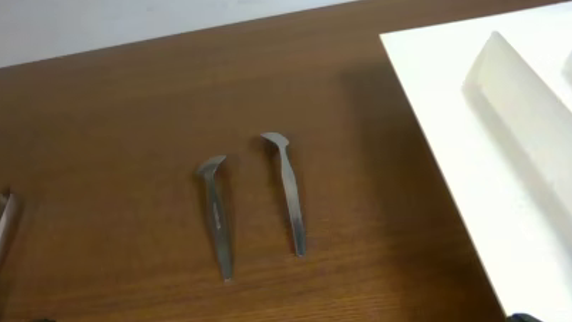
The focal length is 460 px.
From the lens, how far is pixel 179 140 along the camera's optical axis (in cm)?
41.5

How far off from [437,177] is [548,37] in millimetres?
169

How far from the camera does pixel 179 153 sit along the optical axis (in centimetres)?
40.2

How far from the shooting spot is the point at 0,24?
58.8 centimetres

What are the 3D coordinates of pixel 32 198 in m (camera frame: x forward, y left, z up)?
(0.387, 0.214, -0.032)

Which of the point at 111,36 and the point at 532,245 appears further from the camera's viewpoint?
the point at 111,36

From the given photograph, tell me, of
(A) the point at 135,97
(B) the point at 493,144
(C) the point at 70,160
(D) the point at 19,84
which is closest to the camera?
(B) the point at 493,144

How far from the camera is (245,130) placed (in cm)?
41.1

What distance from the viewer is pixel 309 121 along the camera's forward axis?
404mm

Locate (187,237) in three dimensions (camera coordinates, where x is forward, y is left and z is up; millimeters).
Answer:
(323, 69, -54)

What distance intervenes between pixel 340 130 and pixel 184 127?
14.7 centimetres

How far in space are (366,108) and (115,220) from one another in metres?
0.226

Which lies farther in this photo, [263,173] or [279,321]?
[263,173]

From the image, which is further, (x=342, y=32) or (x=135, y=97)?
(x=342, y=32)

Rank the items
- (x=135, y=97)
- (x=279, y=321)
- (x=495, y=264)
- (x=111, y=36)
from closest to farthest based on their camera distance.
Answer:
(x=495, y=264)
(x=279, y=321)
(x=135, y=97)
(x=111, y=36)

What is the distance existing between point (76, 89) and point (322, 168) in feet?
1.095

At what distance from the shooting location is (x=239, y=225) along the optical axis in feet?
1.062

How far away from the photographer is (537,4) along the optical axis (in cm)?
50.1

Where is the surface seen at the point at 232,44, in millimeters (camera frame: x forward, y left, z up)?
(549, 63, 136)

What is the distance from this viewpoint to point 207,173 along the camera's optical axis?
0.369m

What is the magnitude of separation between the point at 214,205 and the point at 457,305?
17.9 centimetres

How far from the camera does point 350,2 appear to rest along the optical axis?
0.589 meters

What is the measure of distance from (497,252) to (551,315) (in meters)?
0.059
